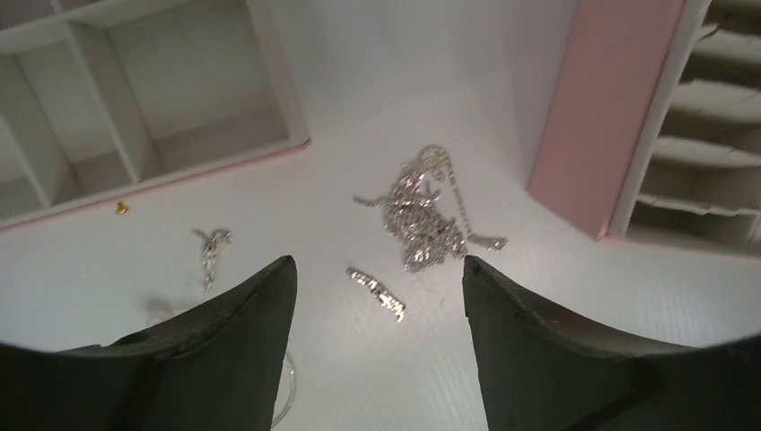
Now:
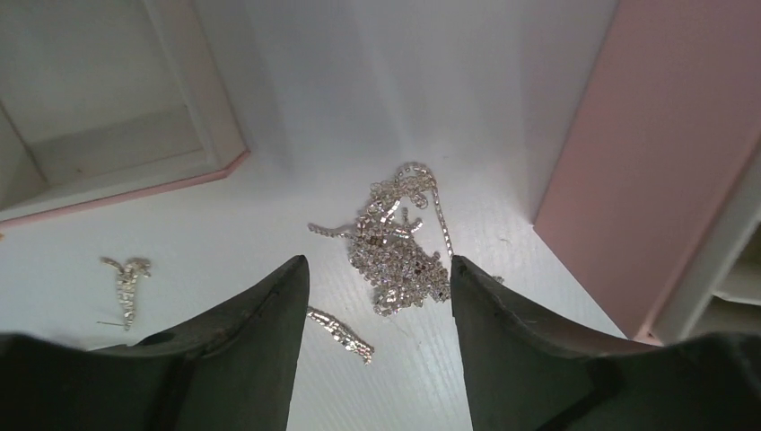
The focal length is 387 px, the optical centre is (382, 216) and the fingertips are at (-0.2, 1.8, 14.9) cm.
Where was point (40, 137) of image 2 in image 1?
[163, 134]
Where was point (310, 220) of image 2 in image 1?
[354, 193]
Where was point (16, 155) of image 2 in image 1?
[144, 148]
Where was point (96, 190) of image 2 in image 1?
[196, 168]
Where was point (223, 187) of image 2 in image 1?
[290, 166]
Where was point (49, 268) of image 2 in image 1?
[153, 238]
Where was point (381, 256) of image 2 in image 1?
[410, 220]
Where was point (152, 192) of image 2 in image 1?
[237, 167]
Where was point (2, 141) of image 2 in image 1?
[140, 136]
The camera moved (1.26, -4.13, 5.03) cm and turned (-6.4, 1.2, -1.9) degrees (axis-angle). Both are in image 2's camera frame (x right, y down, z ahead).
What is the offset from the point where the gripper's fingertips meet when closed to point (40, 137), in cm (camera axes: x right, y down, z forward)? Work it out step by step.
Same point in image 1: (163, 134)
Lens distortion: small
Without the rotation = (163, 134) rotated by (6.4, -1.2, 1.9) degrees = (149, 78)
Shift in x = 149 - 40 = 109 px
Pixels from centre = 149 - 382 = -233 px
Depth = (focal length × move right - pixels from centre × move ahead) / shift = (387 × 1.26 - (-233) × 5.03) / 109 = (487.62 - (-1171.99)) / 109 = 1659.61 / 109 = 15.2 cm
Right of the camera ≈ -13.6 cm
Down from the camera ≈ -3.1 cm
Offset = (right, down, depth) - fingertips = (-13.6, -3.1, 15.2) - (-0.2, 1.8, 14.9) = (-13.4, -4.9, 0.3) cm
If I closed now, would that point be between the fingertips? no
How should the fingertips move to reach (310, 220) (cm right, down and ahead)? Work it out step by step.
Same point in image 1: (354, 193)
Lens distortion: small
Without the rotation = (354, 193) rotated by (6.4, -1.2, 1.9) degrees = (347, 148)
Shift in y = 148 - 220 = -72 px
Pixels from centre = 148 - 216 = -68 px
Depth = (focal length × move down - pixels from centre × move ahead) / shift = (387 × (-4.13) - (-68) × 5.03) / (-72) = (-1598.31 - (-342.04)) / (-72) = -1256.27 / (-72) = 17.4 cm
Right of the camera = (x - centre x) × depth / focal length = (310 - 382) × 17.4 / 387 = -3.2 cm
Down from the camera = (y - centre y) × depth / focal length = (220 - 216) × 17.4 / 387 = 0.2 cm
Offset = (right, down, depth) - fingertips = (-3.2, 0.2, 17.4) - (-0.2, 1.8, 14.9) = (-3.0, -1.6, 2.5) cm
If I closed now, would that point be between the fingertips? no
